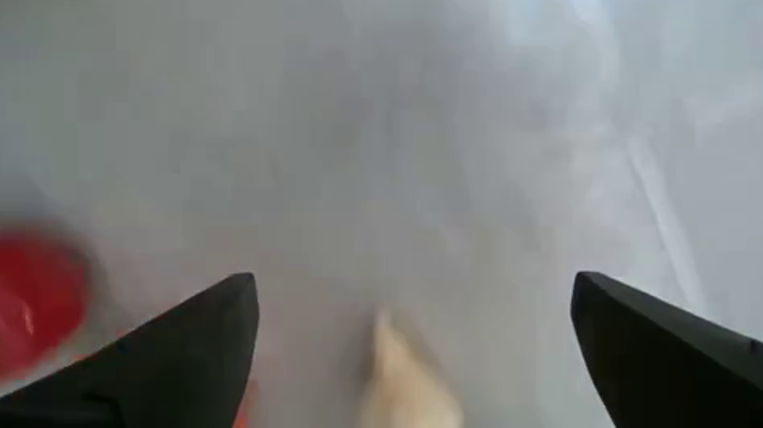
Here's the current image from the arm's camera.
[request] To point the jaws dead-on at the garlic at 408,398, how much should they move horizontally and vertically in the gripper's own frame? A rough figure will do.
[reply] 0.01 m to the right, then 0.10 m down
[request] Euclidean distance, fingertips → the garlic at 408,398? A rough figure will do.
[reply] 0.13 m
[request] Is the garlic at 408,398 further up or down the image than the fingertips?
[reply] down
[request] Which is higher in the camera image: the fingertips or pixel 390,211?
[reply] pixel 390,211
